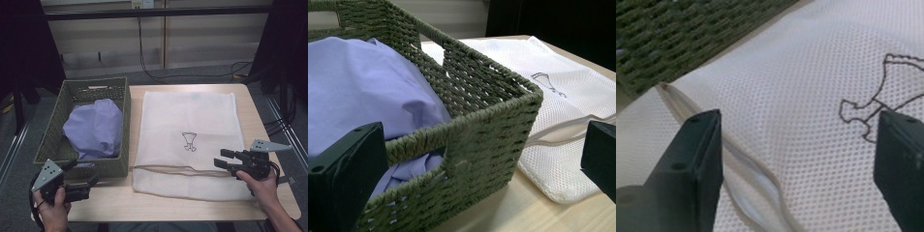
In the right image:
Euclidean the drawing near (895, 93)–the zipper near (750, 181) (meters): 0.118
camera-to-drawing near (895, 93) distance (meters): 0.245
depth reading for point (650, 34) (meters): 0.352
